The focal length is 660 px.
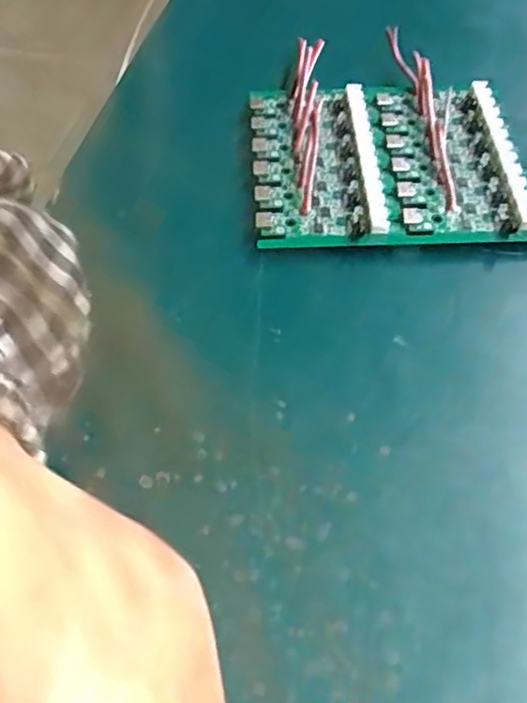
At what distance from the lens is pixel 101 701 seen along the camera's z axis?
11.6 cm

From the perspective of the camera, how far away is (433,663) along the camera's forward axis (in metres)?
0.20

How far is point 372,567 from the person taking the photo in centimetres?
21.7

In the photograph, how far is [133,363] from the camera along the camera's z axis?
25.4cm

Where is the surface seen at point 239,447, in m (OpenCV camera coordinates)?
(-0.009, 0.034, 0.238)

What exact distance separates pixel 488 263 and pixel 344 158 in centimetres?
8.0

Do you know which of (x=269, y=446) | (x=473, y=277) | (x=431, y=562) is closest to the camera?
(x=431, y=562)

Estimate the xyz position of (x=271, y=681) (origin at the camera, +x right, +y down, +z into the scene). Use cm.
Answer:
(0.2, 9.6, 19.9)

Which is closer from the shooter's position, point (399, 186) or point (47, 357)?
point (47, 357)

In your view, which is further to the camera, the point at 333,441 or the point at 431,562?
the point at 333,441

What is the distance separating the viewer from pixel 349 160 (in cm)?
29.8

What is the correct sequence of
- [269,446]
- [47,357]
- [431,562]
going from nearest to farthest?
[47,357]
[431,562]
[269,446]

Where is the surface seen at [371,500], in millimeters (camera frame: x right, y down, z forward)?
(37, 50, 229)

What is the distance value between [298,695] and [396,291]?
0.15 metres

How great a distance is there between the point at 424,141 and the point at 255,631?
22.4 centimetres

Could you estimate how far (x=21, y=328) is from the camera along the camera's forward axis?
0.616 feet

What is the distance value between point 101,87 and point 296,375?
166.0 cm

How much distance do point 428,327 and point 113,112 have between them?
1.527 ft

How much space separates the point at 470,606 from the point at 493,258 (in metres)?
0.14

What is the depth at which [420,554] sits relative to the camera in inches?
8.60

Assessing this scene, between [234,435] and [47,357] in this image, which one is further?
[234,435]

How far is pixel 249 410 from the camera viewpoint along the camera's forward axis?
0.25 meters

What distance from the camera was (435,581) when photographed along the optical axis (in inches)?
8.42
